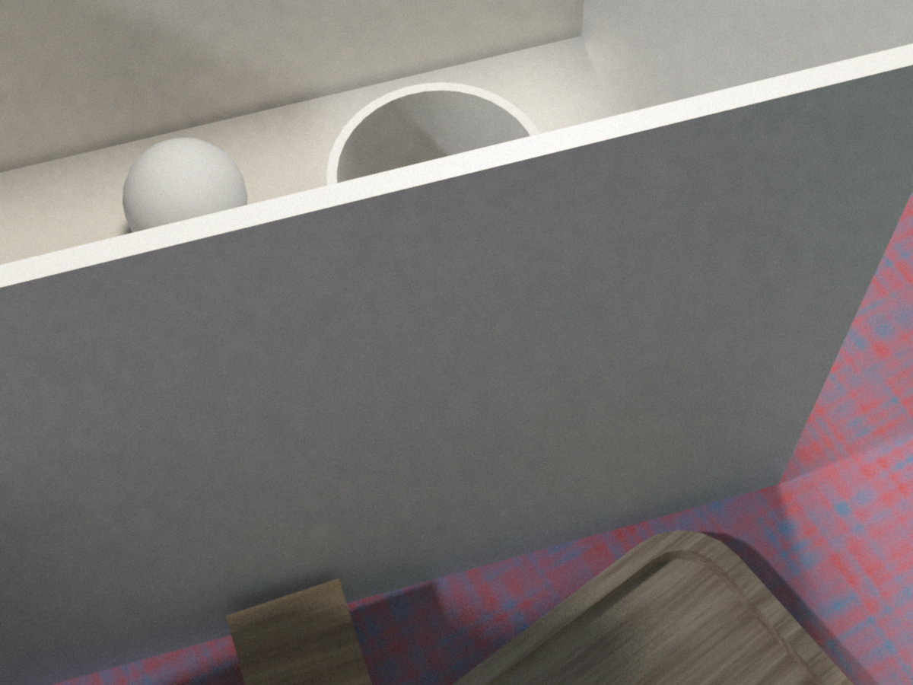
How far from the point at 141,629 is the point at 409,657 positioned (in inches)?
3.26

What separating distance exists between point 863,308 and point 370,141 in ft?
0.602

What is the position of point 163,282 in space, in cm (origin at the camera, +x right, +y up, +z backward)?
(-5.5, 1.1, -27.2)

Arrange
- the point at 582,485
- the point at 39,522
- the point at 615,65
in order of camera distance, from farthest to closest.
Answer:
1. the point at 615,65
2. the point at 582,485
3. the point at 39,522

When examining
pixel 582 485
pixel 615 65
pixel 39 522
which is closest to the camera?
pixel 39 522

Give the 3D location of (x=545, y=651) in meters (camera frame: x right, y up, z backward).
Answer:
(0.028, -0.096, -0.446)

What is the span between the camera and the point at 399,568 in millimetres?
443

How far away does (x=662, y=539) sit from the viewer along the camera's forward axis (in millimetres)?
453

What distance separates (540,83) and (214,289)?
0.296 meters

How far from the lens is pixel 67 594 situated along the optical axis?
38.9 centimetres

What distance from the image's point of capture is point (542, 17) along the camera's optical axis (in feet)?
1.784

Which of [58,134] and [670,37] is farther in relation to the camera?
[58,134]

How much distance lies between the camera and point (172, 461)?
33.8 centimetres

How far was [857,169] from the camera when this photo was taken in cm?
30.7

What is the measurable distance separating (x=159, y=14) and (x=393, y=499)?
198 millimetres

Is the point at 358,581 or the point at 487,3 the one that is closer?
the point at 358,581

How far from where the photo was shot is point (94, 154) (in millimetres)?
538

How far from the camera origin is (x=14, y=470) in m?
0.320

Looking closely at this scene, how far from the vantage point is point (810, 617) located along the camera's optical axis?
1.484 feet

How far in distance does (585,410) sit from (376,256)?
0.111 metres

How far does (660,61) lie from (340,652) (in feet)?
0.698

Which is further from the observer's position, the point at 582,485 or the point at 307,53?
the point at 307,53

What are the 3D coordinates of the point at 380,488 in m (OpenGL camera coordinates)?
(-0.020, -0.039, -0.385)
